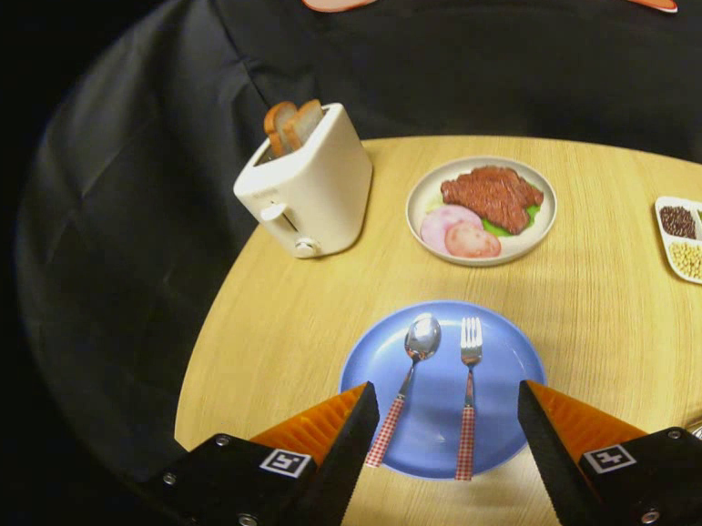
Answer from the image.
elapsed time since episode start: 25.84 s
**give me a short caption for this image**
Gripper over a breakfast-style table setup

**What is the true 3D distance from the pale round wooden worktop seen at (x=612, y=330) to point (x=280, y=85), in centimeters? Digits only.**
91.8

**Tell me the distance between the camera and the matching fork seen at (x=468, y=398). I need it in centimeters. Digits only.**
24.4

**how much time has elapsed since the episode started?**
25.84 s have elapsed since the episode started.

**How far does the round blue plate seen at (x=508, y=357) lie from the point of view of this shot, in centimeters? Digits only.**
24.6

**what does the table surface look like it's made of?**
Light wood or wood laminate

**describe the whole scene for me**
A light wood table with a blue plate near the gripper, holding a spoon and a fork with checked handles. Behind it are a white toaster with bread in it and a plate of meat with sliced garnish, and a sectioned white tray sits at the right edge. Dark fabric surrounds the table, and two black and orange gripper fingers reach in from the bottom.

